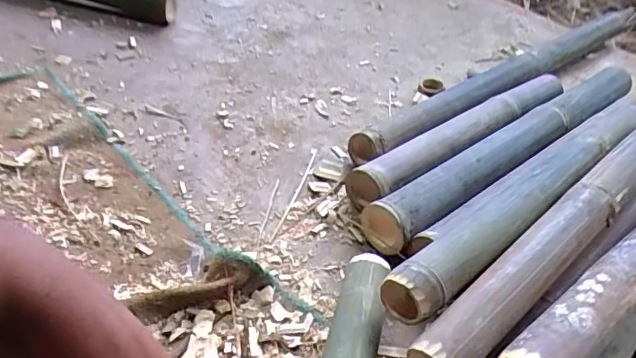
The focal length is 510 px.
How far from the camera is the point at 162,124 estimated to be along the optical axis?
91.8 centimetres

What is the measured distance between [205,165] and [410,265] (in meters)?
0.414

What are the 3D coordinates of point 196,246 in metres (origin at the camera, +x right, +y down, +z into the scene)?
(-0.173, 0.096, 0.720)

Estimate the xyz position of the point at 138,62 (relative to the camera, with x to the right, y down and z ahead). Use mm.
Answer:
(-373, -242, 1057)

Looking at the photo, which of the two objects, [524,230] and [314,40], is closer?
[524,230]

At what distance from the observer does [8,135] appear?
0.842m

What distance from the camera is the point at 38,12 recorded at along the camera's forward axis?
1.099 m

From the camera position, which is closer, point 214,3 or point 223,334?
point 223,334

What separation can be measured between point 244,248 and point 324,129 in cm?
33.2

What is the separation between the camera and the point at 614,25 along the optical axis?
4.780ft

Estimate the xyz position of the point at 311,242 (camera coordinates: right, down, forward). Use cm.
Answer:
(-1.1, 9.6, 77.5)

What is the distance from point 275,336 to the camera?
2.086ft

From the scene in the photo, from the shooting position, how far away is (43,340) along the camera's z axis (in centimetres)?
30.1

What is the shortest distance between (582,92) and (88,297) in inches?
41.43

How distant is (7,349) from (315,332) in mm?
412

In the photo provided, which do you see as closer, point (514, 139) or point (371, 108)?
point (514, 139)

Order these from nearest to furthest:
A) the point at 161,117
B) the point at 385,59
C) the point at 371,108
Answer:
the point at 161,117 < the point at 371,108 < the point at 385,59

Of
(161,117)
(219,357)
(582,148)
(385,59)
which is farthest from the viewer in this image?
(385,59)

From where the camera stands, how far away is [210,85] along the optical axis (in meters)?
1.011

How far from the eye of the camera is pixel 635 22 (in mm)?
2072

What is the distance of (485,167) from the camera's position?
33.90 inches

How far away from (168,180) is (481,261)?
19.16 inches

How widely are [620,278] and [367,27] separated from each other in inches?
34.34
